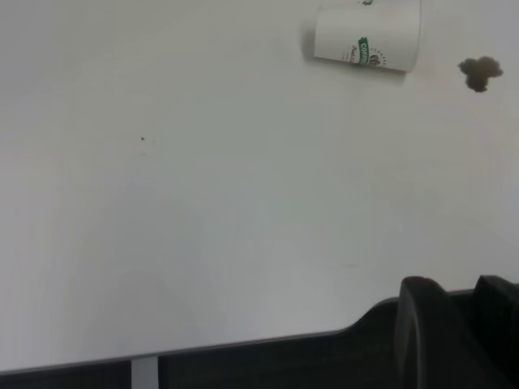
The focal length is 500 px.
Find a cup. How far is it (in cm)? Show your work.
Location: (366, 36)
Opposite edges: (314, 30), (420, 37)
Size in pixels = sqrt((420 - 314)^2 + (37 - 30)^2) = 106 px
Real size ≈ 12.2 cm
Distance = focal length * real size / size in pixels = 500 * 12.2 / 106 = 57.5 cm
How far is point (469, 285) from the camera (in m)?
0.505
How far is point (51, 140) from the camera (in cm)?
54.9
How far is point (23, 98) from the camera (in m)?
0.572
